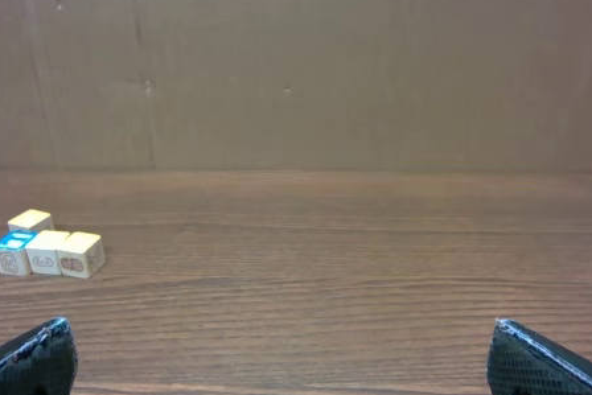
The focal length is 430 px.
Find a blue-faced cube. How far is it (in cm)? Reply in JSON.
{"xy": [11, 247], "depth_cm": 39.7}
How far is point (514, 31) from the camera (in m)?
0.56
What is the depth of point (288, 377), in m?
0.31
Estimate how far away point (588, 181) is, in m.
0.61
